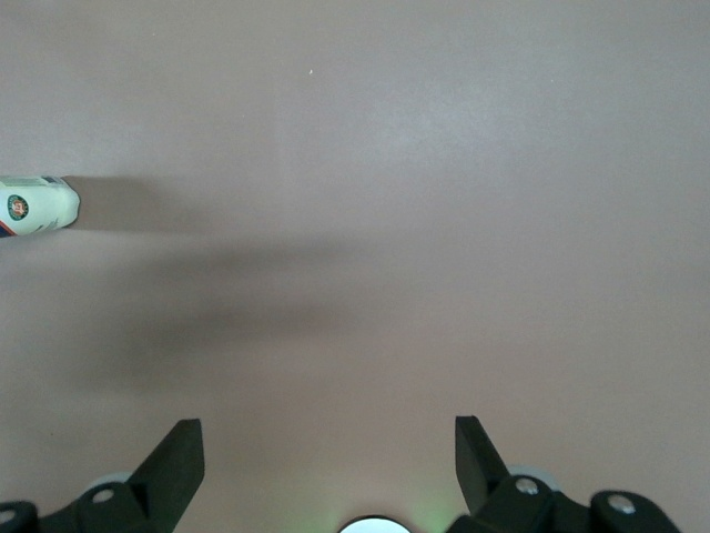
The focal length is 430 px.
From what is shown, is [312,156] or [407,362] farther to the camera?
[407,362]

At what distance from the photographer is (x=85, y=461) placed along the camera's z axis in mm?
690

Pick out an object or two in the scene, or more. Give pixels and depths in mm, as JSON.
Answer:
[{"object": "tube", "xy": [36, 204], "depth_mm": 515}]

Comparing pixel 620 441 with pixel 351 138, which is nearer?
pixel 351 138

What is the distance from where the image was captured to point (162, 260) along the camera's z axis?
0.618m

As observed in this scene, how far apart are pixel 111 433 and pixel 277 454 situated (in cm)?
26.8

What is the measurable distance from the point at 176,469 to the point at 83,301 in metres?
0.616

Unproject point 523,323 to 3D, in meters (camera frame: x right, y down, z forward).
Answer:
(0.241, 0.081, 0.625)

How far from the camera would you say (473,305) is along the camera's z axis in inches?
24.45

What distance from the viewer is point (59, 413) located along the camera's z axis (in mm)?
672

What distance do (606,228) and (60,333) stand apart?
813 millimetres

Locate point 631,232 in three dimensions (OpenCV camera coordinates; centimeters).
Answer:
(38.2, -5.0, 59.3)

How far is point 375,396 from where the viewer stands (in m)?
0.654

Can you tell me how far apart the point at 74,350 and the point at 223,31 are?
0.513 m

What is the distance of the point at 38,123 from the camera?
0.583m

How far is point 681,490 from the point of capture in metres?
0.671

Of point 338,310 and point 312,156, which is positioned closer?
point 312,156

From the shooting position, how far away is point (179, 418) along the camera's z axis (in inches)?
26.35
